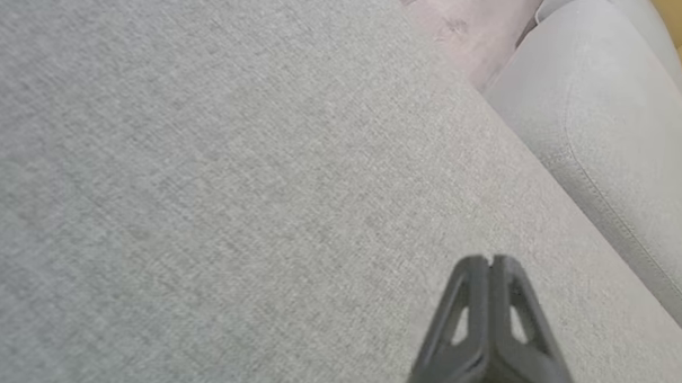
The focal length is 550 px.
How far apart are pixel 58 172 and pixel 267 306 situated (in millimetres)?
61

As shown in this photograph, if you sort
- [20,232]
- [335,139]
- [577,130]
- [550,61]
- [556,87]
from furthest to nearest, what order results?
1. [550,61]
2. [556,87]
3. [577,130]
4. [335,139]
5. [20,232]

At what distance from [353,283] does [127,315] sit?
70 millimetres

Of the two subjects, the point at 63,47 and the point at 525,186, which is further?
the point at 525,186

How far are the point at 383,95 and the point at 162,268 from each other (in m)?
0.15

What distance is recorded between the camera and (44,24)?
181mm

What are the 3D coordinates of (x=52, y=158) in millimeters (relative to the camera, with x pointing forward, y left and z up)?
(157, 69, 8)

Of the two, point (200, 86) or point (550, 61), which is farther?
point (550, 61)

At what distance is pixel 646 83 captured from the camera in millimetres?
948

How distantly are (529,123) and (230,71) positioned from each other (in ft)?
1.66

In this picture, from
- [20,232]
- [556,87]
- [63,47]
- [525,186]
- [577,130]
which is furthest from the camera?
[556,87]

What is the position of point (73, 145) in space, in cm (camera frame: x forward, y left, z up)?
(16.2, 6.7, 1.1)

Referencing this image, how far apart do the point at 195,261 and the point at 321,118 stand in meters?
0.09

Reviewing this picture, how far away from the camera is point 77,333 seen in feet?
0.45

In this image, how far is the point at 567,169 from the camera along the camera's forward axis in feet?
1.86

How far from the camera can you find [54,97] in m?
0.17

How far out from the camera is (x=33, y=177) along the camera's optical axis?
5.97 inches

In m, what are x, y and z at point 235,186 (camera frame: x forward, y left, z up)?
(0.184, 0.031, 0.001)

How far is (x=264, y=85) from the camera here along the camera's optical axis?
0.22 metres

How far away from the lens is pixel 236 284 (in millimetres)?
164

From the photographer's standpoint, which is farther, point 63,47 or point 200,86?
point 200,86

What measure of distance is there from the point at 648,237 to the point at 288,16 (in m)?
0.49

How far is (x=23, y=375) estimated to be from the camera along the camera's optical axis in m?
0.13
